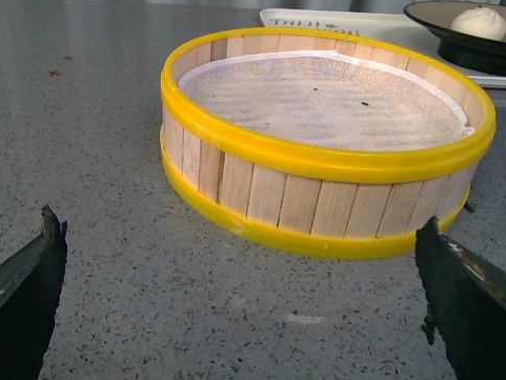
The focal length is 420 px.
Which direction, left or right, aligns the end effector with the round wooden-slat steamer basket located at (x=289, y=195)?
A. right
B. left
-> A
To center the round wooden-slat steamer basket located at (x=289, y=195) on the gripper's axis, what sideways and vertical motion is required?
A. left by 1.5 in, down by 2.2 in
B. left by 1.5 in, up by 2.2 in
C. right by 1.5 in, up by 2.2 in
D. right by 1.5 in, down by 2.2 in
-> D
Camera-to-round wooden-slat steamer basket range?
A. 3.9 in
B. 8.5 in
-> B
